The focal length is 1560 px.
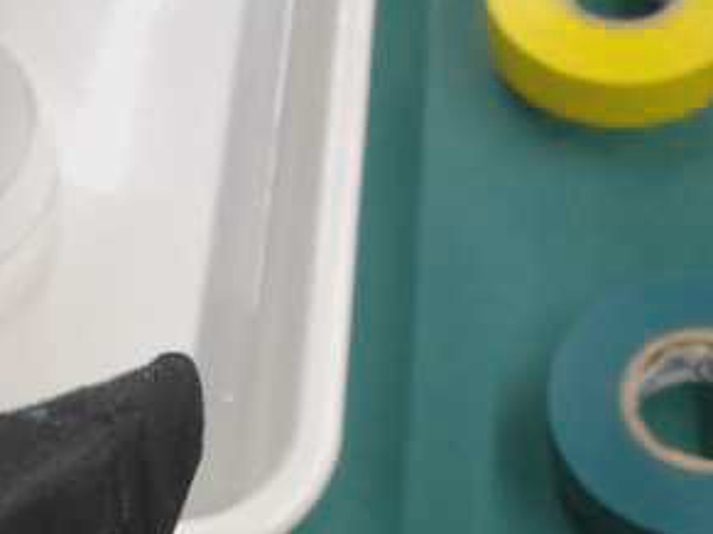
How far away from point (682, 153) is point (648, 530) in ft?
0.397

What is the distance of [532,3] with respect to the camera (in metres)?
0.420

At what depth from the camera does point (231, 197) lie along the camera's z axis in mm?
409

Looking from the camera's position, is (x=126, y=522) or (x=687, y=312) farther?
(x=687, y=312)

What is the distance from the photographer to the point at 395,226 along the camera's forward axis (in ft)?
1.318

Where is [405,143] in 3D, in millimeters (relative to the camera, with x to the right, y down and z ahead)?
(13, -33, 417)

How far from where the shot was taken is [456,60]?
0.433m

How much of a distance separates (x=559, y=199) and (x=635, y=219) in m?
0.020

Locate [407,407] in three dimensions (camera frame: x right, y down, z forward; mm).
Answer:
(12, 34, 372)

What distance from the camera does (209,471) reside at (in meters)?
0.363

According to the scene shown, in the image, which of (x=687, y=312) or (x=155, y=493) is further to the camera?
(x=687, y=312)

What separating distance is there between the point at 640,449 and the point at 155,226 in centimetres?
14.0

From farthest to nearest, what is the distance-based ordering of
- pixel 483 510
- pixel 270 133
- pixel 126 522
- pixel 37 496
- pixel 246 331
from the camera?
pixel 270 133, pixel 246 331, pixel 483 510, pixel 126 522, pixel 37 496

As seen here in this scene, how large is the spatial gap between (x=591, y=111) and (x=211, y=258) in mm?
108

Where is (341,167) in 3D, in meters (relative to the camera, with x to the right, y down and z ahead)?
(-0.003, -0.023, 0.362)

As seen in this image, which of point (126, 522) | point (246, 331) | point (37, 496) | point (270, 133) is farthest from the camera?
point (270, 133)

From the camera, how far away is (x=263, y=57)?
0.436 m

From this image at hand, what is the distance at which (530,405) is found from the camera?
370mm

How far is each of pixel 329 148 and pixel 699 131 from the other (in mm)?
110

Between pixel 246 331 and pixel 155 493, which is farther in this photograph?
pixel 246 331

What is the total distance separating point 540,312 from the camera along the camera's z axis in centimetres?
38.5

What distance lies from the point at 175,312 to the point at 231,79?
0.076m

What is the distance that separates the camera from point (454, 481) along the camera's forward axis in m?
0.360
